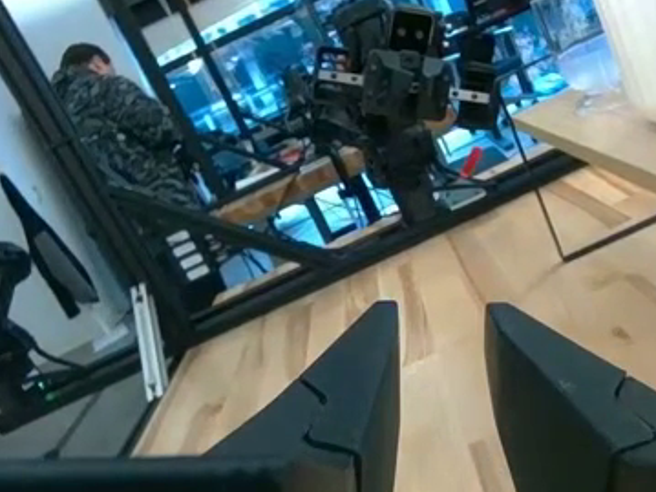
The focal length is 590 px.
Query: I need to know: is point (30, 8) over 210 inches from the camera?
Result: No.
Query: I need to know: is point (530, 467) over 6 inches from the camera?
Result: No.
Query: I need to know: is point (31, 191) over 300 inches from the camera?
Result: No.
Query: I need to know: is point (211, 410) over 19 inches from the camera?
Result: Yes.
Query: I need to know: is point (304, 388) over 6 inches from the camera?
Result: No.
